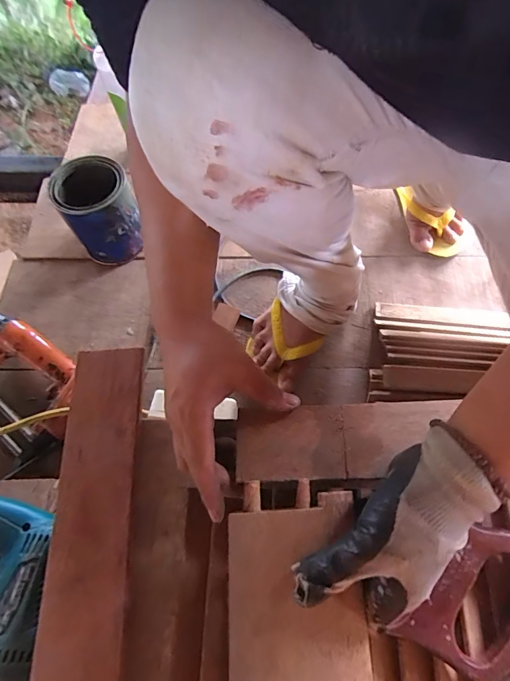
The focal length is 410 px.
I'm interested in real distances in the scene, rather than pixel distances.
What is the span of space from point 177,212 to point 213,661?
370mm

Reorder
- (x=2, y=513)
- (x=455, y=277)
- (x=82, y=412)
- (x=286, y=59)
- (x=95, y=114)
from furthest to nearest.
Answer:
(x=95, y=114) > (x=455, y=277) > (x=2, y=513) > (x=82, y=412) > (x=286, y=59)

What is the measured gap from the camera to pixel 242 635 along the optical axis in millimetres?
275

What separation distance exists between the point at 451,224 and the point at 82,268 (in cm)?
61.1

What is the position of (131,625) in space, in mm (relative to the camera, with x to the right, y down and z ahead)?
(-93, 217, 328)

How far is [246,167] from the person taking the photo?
23.2 centimetres

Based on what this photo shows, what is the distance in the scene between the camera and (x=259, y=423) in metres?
0.351

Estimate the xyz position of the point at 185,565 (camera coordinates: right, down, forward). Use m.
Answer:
(-0.057, 0.188, 0.354)

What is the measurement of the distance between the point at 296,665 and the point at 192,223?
0.337m

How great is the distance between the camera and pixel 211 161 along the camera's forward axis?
0.227m

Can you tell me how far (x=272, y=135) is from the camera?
0.715ft

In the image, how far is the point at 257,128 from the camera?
8.34 inches

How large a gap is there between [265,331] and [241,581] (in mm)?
345

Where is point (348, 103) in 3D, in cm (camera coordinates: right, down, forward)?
(5.8, -14.5, 24.1)

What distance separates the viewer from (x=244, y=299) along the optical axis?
2.095 ft

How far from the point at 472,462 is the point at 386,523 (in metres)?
0.065

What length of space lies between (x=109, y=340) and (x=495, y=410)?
543 mm

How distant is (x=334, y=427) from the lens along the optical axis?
13.53 inches

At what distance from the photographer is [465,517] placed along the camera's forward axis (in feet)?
0.814

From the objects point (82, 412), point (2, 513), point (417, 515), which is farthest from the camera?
point (2, 513)

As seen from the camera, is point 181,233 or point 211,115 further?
point 181,233

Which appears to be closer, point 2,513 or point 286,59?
point 286,59

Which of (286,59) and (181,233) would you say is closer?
(286,59)
